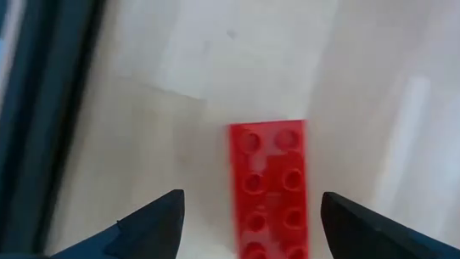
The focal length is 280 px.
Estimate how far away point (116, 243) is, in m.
0.064
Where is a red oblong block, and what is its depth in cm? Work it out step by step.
Position in the image: (269, 195)
Opposite edges: (233, 197), (306, 195)
Apparent size = √((306 − 233)² + (197 − 195)²) = 73 px
True size ≈ 3.1 cm
Distance = focal length × true size ÷ apparent size = 280 × 3.1 ÷ 73 = 11.9 cm
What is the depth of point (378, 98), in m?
0.134
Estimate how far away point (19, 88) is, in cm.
10.4
